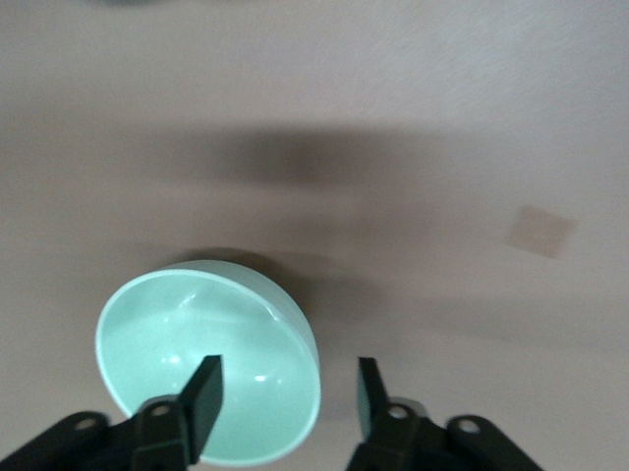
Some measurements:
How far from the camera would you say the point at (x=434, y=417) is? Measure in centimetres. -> Around 26 centimetres.
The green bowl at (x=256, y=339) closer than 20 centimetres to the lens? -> No.
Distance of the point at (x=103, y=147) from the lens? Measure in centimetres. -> Around 23 centimetres.
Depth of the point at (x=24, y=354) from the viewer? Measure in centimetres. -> Around 31 centimetres.
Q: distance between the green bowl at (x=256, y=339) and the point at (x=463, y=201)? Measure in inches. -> Around 6 inches.
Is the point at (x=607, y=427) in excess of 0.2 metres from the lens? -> Yes.
